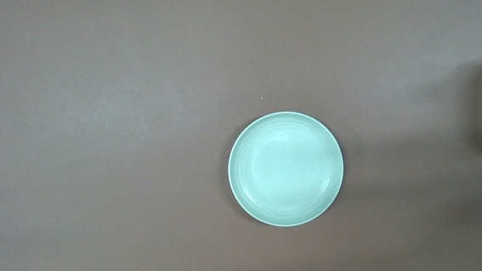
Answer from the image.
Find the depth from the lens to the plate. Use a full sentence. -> Relative to the camera, the plate sits at a depth of 54.0 cm.
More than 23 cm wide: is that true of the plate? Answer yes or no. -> No
